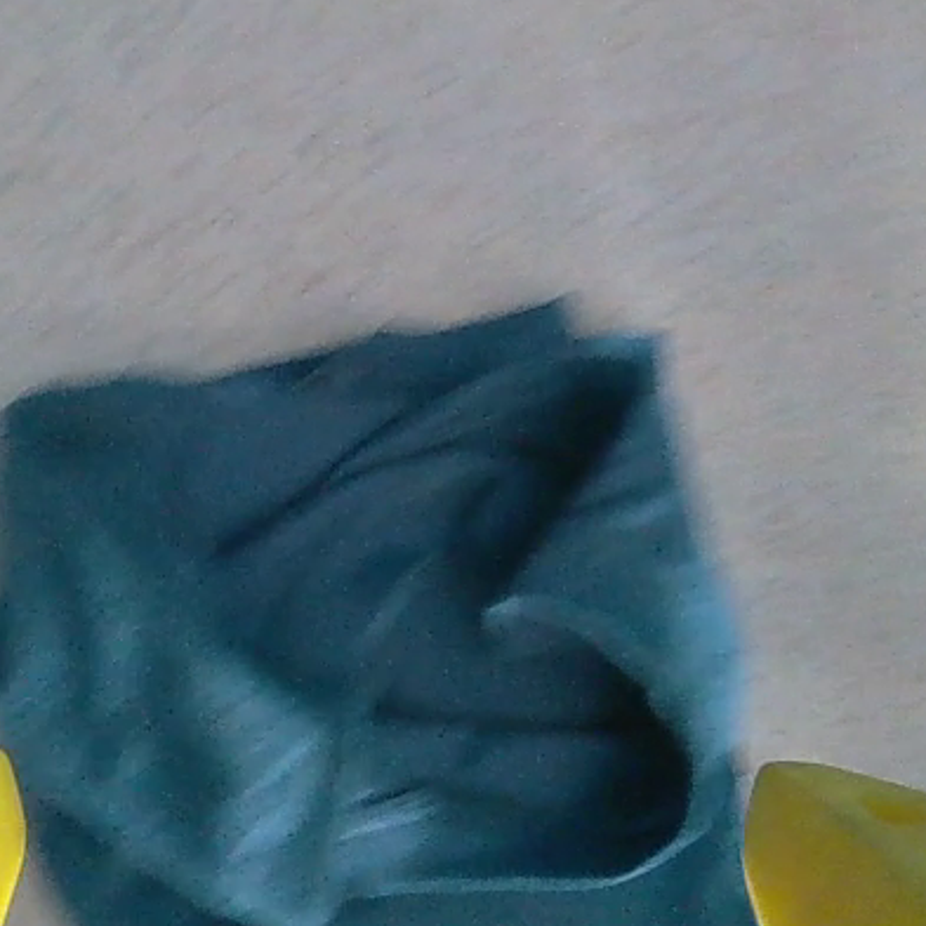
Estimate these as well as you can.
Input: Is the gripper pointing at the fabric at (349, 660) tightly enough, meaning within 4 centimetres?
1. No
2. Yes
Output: 1
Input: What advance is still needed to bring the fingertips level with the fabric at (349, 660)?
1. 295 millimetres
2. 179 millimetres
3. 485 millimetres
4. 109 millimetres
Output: 4
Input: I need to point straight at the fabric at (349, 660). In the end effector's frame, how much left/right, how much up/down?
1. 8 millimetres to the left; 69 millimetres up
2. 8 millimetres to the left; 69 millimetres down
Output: 2
